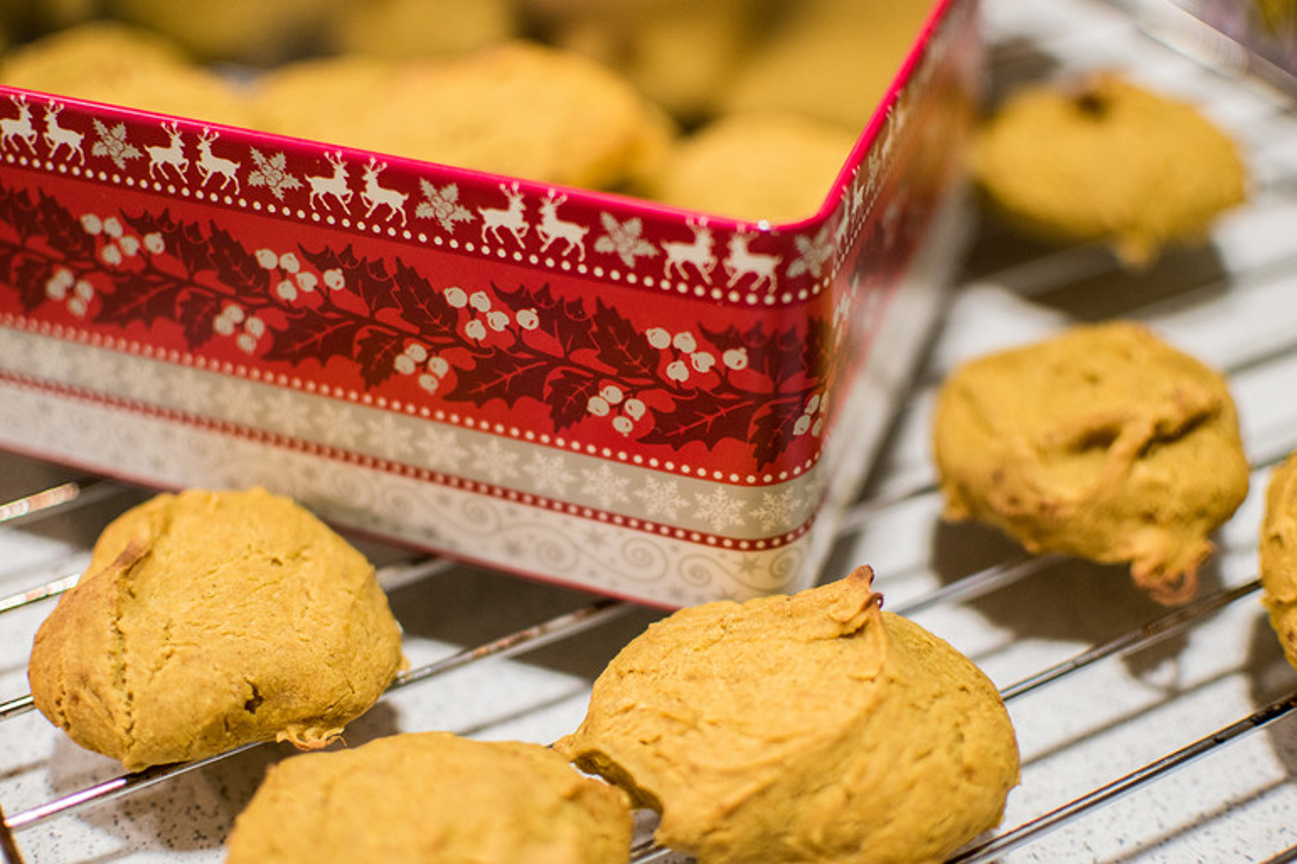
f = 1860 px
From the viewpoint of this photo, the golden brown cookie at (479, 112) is 32.2 cm away.
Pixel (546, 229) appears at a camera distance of 24.8 cm.
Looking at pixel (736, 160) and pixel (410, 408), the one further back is pixel (736, 160).
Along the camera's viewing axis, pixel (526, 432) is 26.9 cm out.
